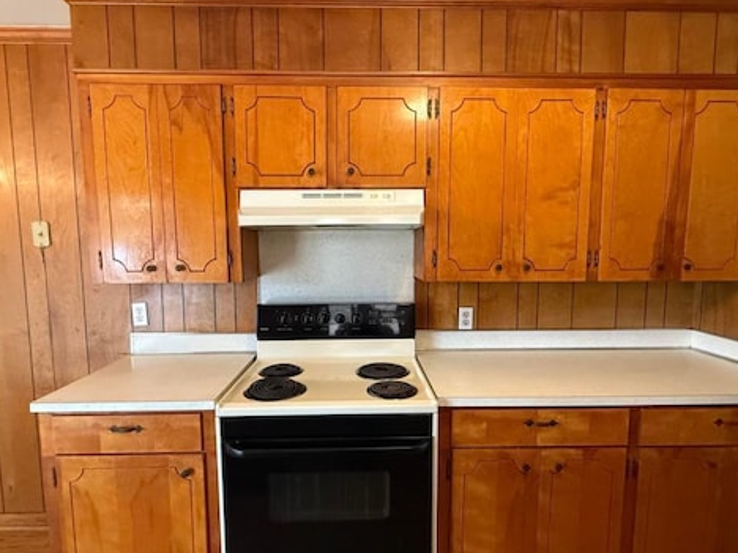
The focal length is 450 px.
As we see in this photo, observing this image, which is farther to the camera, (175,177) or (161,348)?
(161,348)

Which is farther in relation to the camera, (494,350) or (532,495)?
(494,350)

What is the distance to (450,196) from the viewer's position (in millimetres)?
1938

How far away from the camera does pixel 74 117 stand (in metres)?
2.25

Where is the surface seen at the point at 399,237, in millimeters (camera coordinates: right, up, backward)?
(154, 195, -2248)

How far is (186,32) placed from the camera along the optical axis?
191 cm

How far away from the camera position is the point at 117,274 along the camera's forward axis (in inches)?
76.7

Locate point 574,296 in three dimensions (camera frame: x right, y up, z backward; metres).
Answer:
(1.05, -0.11, -2.29)

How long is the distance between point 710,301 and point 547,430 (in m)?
1.24

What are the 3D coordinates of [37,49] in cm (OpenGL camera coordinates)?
(-161, 110, -221)

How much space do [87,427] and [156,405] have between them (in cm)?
27

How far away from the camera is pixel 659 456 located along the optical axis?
5.55 feet

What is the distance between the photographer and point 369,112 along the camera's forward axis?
190 centimetres

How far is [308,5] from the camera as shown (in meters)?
1.90

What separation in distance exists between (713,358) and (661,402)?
725mm

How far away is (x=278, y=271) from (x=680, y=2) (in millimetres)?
2124

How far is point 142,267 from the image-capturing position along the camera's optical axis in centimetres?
194

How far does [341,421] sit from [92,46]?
184cm

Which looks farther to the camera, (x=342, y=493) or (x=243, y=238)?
(x=243, y=238)

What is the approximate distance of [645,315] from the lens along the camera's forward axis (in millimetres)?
2302

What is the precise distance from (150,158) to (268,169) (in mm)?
494
